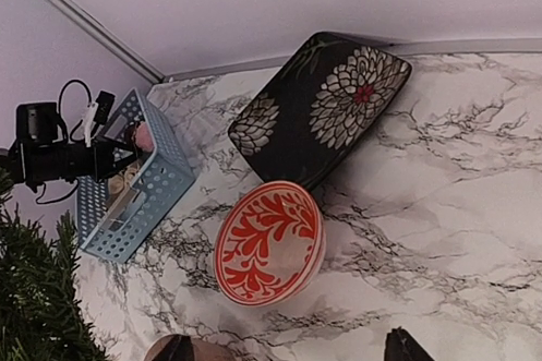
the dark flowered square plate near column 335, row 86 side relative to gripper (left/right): Right
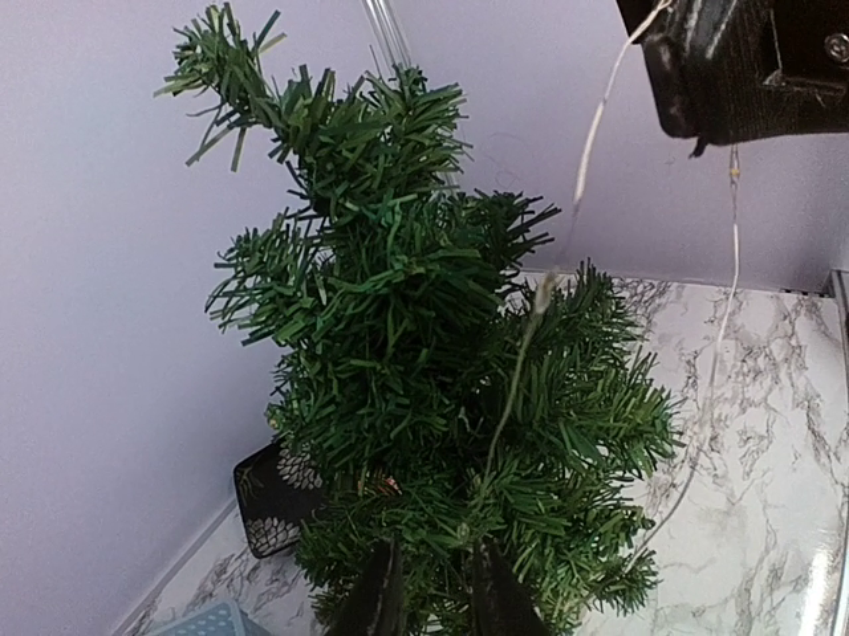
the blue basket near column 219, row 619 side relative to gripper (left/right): Left
